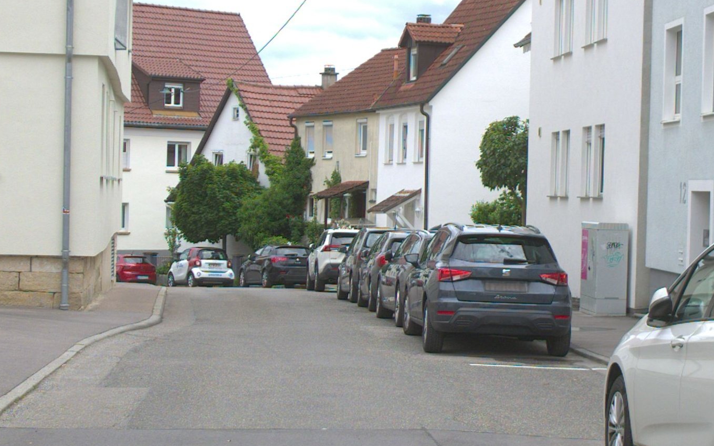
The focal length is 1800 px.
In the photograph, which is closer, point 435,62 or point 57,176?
point 57,176

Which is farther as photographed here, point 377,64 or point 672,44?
point 377,64

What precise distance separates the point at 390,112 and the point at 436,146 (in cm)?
476

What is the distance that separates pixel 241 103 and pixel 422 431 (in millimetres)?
62668

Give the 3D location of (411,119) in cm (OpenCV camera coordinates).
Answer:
(184, -347, 6073)

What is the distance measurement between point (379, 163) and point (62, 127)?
122 ft

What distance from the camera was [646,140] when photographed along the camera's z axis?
29.7 metres

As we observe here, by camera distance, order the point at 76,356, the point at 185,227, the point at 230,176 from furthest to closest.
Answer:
1. the point at 185,227
2. the point at 230,176
3. the point at 76,356

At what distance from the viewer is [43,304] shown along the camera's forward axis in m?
26.8

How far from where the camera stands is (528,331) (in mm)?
20710

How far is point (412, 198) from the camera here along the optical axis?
58087mm

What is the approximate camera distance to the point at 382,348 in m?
21.2

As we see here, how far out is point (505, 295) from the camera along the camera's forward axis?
20725 millimetres

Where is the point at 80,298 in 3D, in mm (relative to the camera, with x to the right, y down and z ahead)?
(-4123, 1126, 26701)

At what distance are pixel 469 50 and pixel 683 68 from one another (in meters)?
32.7

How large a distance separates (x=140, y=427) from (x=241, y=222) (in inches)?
2282

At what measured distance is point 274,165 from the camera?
73379 mm

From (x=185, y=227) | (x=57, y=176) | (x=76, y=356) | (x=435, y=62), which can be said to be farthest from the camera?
(x=185, y=227)

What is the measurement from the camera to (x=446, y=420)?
13.7 metres

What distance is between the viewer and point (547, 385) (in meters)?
17.5

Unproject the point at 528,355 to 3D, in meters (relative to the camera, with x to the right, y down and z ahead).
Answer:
(2.04, 1.57, 21.47)

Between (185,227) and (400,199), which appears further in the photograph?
(185,227)

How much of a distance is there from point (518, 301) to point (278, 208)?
47592 millimetres
